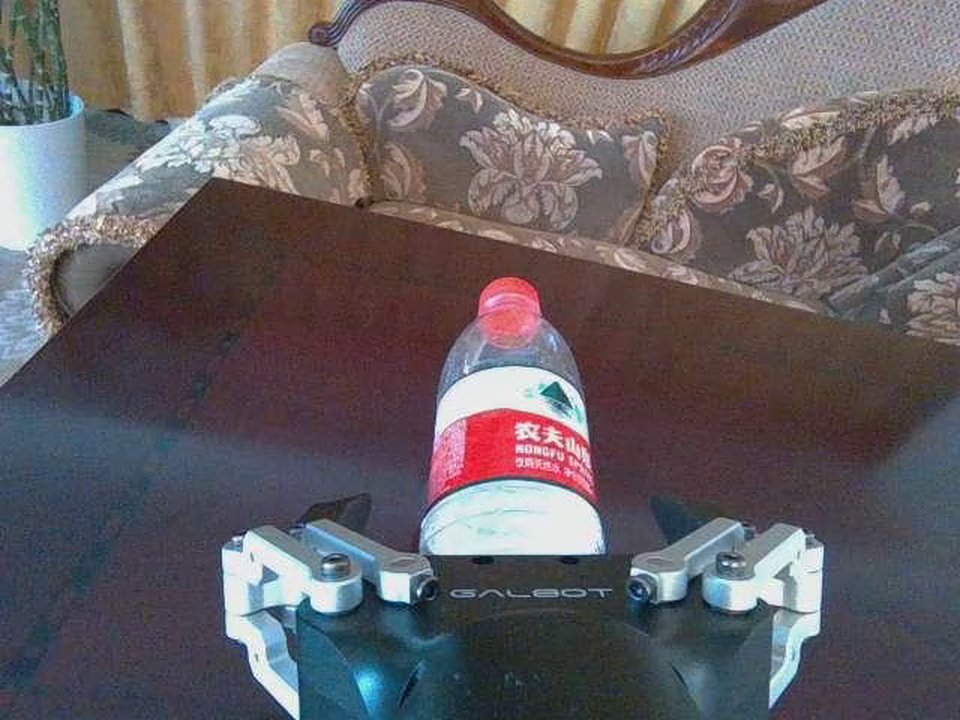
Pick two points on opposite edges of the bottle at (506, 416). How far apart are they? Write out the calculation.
True size ≈ 5.9 cm
Edge pixels: (437, 416), (585, 416)
Apparent size = 585 - 437 = 148 px
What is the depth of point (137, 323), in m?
0.295
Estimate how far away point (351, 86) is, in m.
1.244
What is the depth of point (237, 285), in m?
0.331
